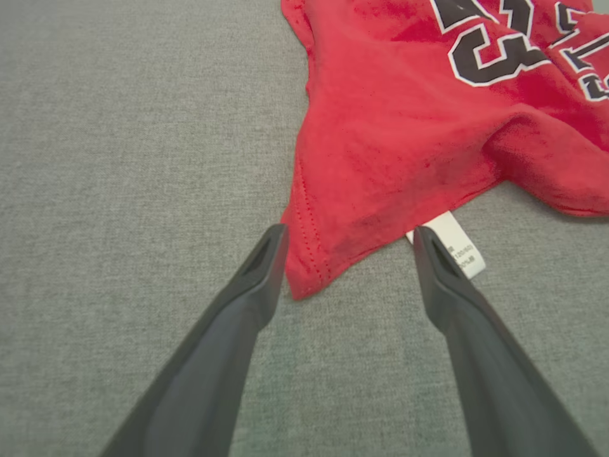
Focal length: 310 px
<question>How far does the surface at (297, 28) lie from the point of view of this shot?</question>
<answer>0.238 meters</answer>
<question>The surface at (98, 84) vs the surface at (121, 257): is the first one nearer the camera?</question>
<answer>no</answer>
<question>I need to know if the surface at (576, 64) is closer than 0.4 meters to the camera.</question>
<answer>yes</answer>
